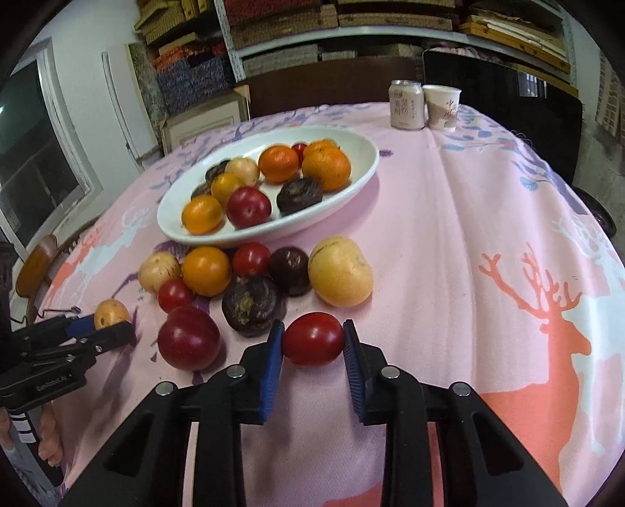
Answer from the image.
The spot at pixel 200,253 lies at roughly 16.1 cm from the camera.
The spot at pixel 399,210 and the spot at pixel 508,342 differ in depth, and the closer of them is the spot at pixel 508,342.
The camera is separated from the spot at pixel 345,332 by 11.3 cm.
